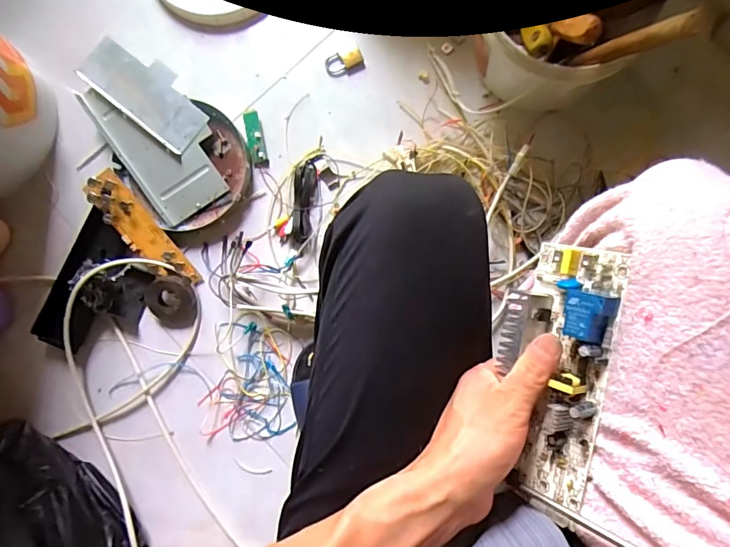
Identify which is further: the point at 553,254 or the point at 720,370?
the point at 553,254

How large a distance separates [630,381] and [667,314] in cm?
4.8

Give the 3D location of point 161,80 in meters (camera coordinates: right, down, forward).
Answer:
(-0.304, -0.292, 0.715)

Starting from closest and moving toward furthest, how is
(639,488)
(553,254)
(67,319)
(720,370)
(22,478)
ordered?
(720,370)
(639,488)
(553,254)
(22,478)
(67,319)

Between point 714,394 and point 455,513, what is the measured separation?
0.169 meters

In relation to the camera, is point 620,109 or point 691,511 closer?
point 691,511

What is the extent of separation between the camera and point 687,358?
252 millimetres

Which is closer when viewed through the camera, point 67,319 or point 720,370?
point 720,370

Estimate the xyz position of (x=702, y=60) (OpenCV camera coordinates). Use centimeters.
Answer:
(51.2, -32.4, 66.3)

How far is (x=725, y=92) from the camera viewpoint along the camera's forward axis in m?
0.656

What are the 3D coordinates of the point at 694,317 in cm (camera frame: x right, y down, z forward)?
(18.9, 2.5, 25.1)

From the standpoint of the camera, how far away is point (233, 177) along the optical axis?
724mm

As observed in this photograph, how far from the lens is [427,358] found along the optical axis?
33.0 centimetres

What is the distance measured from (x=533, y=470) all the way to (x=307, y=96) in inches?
24.29

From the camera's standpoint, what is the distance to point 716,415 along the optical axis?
24.7cm

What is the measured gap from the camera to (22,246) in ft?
2.473

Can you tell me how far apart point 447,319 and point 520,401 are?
2.99 inches

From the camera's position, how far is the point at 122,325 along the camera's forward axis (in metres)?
0.730

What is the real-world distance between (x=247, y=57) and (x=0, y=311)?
0.526 metres

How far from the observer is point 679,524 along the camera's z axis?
10.12 inches

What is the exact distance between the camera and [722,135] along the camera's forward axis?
2.222 feet

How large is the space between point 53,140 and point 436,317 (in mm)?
712

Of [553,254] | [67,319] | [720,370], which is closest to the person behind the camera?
[720,370]
